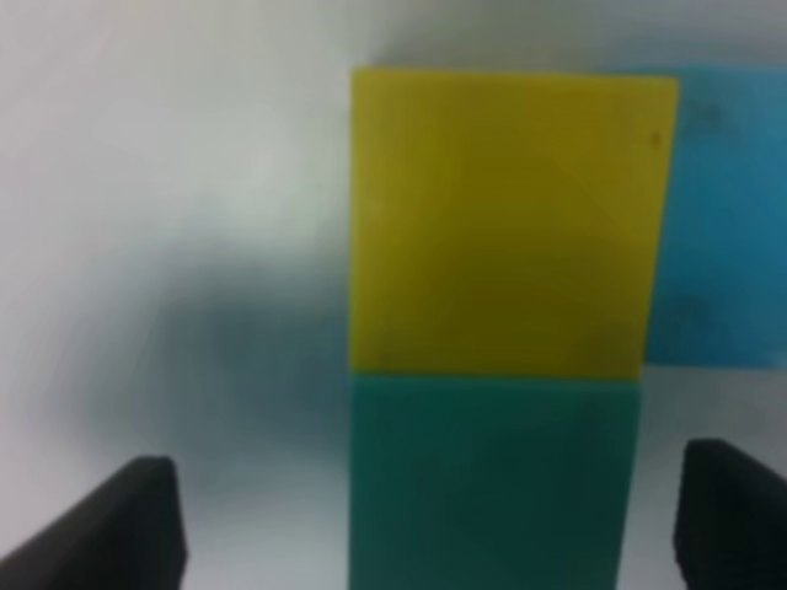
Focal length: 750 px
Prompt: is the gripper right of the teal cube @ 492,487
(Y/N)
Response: N

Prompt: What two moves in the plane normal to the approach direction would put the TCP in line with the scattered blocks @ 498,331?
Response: Right 1.2 centimetres / up 2.9 centimetres

